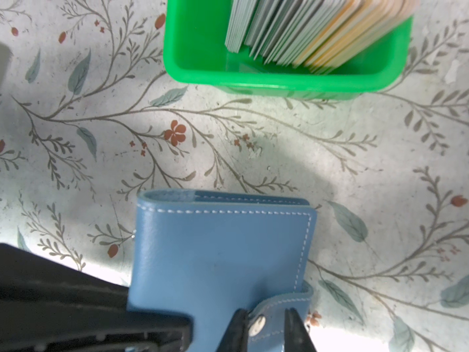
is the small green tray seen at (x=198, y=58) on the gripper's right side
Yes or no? No.
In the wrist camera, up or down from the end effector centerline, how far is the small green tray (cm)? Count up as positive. +9.4
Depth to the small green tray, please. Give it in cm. 10.7
